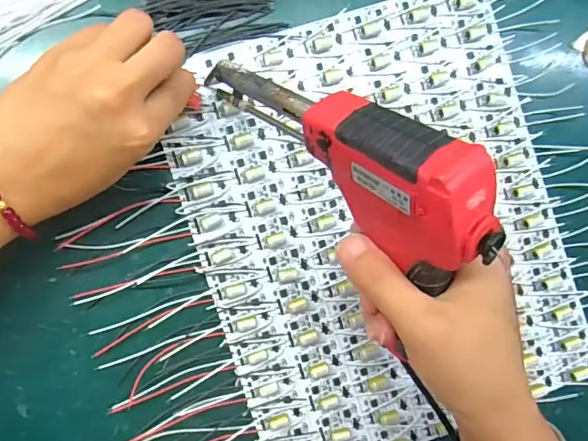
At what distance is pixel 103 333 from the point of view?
303 mm

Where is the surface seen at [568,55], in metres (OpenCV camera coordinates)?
(0.189, -0.115, 0.364)

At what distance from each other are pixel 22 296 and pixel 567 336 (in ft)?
1.21

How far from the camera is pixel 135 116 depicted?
0.23m

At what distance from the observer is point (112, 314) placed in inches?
11.97

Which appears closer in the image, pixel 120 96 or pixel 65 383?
pixel 120 96

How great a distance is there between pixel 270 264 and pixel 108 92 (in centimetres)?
15.3

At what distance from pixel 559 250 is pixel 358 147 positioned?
0.23 m

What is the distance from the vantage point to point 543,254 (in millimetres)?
362

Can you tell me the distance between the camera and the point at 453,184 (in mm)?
184

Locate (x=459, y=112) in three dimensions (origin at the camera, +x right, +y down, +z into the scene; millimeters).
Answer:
(111, -74, 347)

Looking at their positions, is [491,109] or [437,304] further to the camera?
[491,109]

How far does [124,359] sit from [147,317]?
0.03 metres

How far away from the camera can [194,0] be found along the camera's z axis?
0.31 m

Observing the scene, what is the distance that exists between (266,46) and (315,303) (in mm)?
173

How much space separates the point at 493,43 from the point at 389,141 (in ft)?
0.66

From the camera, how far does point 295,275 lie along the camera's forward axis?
0.32 m

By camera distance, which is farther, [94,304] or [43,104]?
[94,304]

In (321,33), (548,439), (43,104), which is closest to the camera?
(43,104)

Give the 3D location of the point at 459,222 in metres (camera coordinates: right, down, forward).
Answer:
(0.061, 0.001, 0.193)

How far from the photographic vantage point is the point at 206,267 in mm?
314

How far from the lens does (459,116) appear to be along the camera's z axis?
347mm

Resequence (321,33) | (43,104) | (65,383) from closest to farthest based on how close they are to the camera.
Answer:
(43,104) → (65,383) → (321,33)
